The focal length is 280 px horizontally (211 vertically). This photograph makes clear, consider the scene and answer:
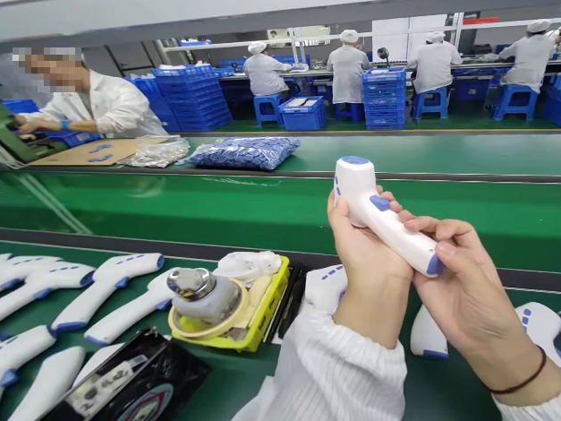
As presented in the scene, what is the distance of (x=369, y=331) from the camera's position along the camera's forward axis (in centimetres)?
22.7

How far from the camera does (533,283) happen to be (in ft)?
1.207

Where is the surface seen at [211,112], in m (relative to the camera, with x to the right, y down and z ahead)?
(-1.020, -1.972, 4.195)

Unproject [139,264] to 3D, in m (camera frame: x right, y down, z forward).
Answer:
(-0.230, 0.113, 0.562)

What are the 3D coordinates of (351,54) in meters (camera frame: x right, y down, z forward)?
(0.807, -2.440, 2.821)

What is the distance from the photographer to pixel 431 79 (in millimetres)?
2722

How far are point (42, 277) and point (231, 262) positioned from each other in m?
0.342

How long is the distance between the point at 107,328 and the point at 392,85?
3265mm

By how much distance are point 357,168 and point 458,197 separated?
63.9 cm

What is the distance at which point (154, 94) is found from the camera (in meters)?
4.042

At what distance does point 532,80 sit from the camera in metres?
2.341

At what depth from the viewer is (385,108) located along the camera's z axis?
2860 millimetres

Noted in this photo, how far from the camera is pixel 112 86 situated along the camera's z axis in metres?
1.394

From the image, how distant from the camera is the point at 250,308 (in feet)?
1.307

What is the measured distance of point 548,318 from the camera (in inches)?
12.07
